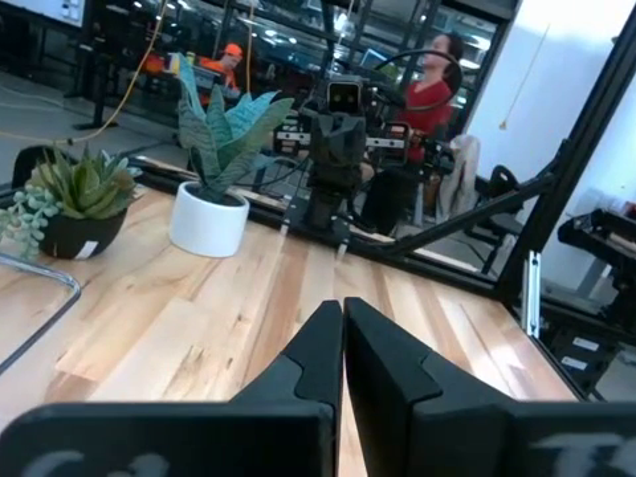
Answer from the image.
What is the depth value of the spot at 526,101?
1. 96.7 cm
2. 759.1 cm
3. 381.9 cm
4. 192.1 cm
3. 381.9 cm

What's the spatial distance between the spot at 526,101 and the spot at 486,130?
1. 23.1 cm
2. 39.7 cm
2. 39.7 cm

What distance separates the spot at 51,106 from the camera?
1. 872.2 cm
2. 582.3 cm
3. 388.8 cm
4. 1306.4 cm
3. 388.8 cm

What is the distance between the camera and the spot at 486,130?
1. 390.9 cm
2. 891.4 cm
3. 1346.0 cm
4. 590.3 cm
1. 390.9 cm

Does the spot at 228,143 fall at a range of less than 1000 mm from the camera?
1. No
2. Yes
2. Yes

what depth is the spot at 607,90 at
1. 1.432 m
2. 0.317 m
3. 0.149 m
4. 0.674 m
4. 0.674 m

